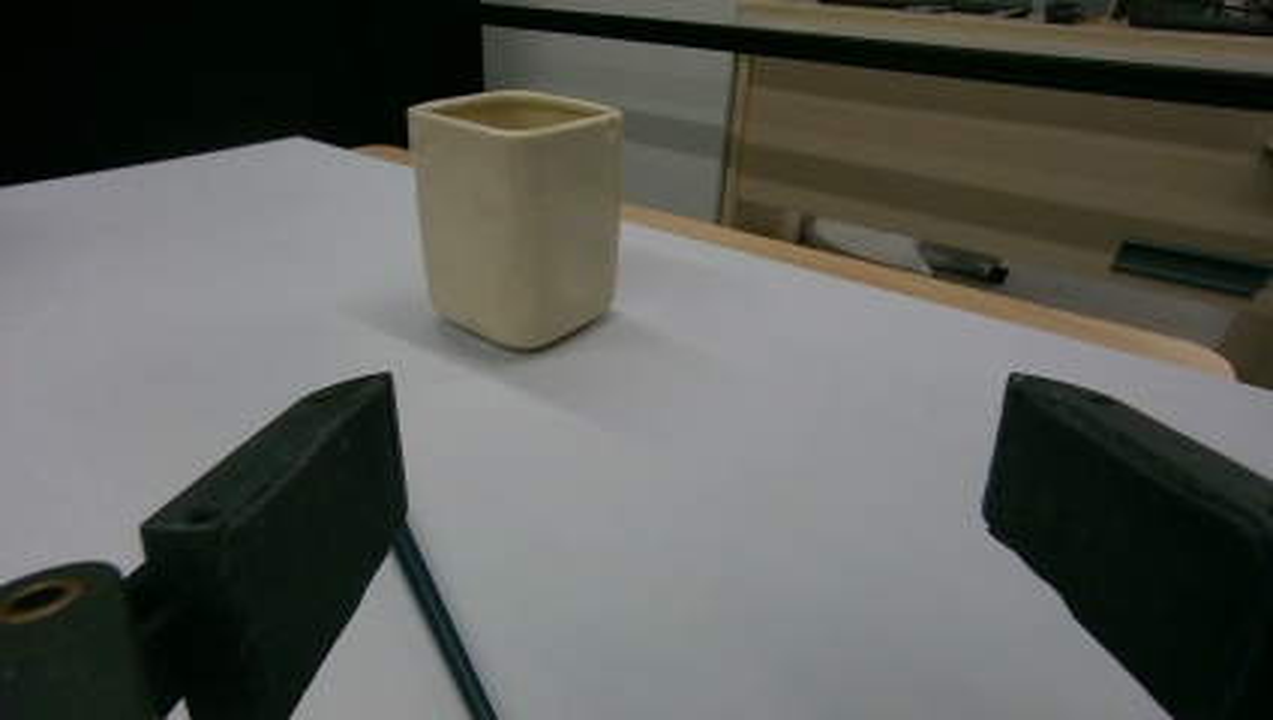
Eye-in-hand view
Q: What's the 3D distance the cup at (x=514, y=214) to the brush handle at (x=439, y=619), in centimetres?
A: Roughly 16.4 cm.
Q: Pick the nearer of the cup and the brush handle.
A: The brush handle.
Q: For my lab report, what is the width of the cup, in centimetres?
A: Roughly 9.6 cm.
